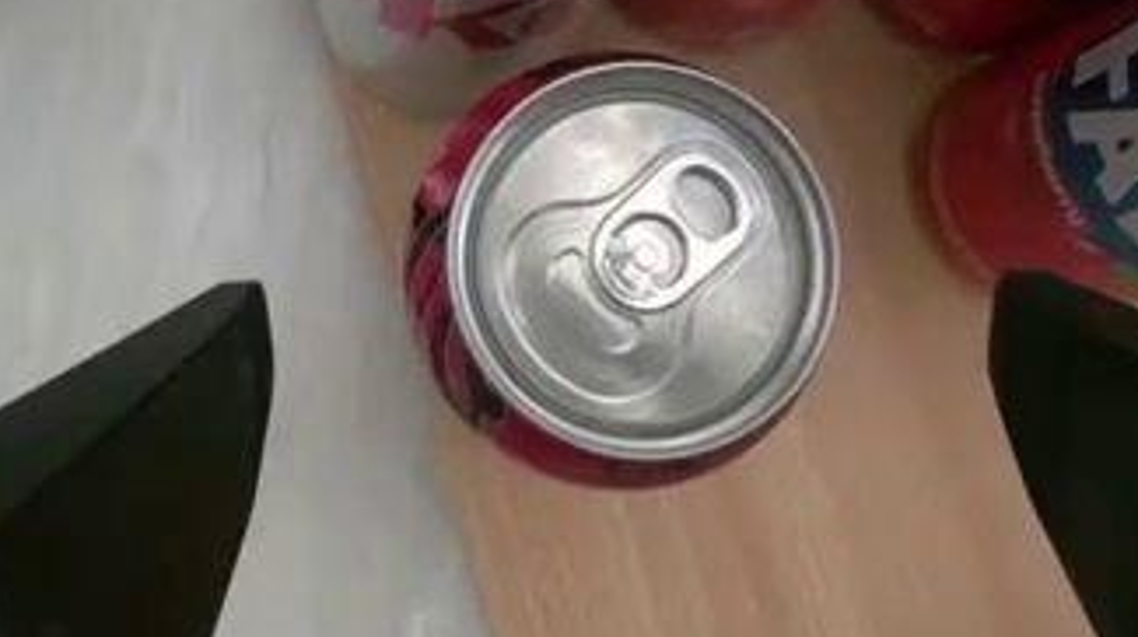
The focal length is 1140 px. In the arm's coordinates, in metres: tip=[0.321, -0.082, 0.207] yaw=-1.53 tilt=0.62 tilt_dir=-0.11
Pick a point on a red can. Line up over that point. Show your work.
Red can: at (621, 271)
Spot straight below the gripper: (559, 377)
Error right in the picture: about 0.009 m
Error up in the picture: about 0.014 m
Picture right, in the arm's axes = (cos(yaw), sin(yaw)) = (cos(-1.53), sin(-1.53)) = (0.041, -0.999)
Picture up, in the arm's axes = (-sin(yaw), cos(yaw)) = (0.999, 0.041)
Move = error right * picture right + error up * picture up = 0.009 * (0.041, -0.999) + 0.014 * (0.999, 0.041) = (0.014, -0.008) m
Target = tip + move = (0.321, -0.082) + (0.014, -0.008) = (0.335, -0.090) m
Distance to move = sqrt(0.014^2 + (-0.008)^2) = 0.016 m
Lined up before moving (within 0.02 m)? 0.016 < 0.02, so yes
